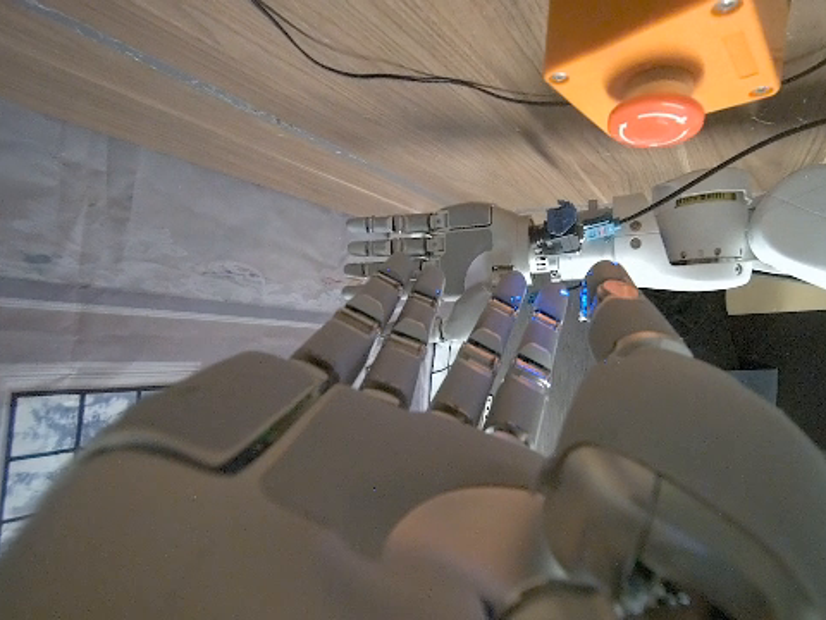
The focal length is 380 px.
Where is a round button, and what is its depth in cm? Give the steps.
Location: (653, 119)
Opposite edges: (656, 95), (656, 145)
Size in the image = 145 − 95 = 50 px
True size ≈ 2.2 cm
Depth = focal length × true size ÷ size in the image = 380 × 2.2 ÷ 50 = 16.7 cm
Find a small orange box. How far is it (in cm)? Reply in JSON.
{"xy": [641, 52], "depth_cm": 15.4}
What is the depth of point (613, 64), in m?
0.162
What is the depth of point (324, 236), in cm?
75.3
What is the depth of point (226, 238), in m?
0.604
